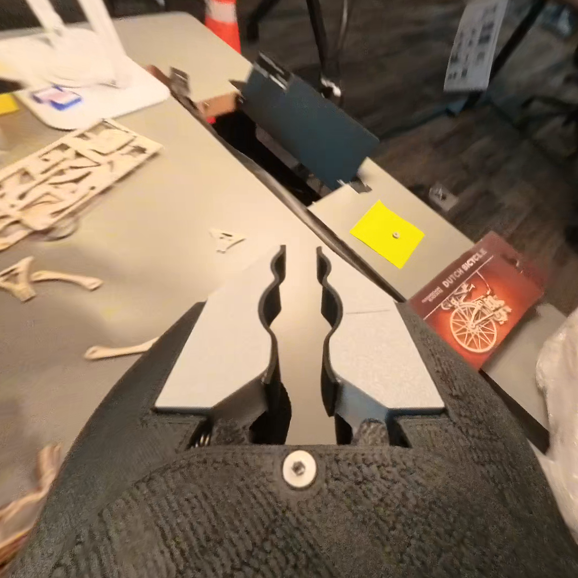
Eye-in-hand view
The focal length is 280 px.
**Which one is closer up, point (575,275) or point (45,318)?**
Point (45,318)

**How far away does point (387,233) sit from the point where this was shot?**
363 millimeters

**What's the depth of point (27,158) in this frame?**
331 millimeters

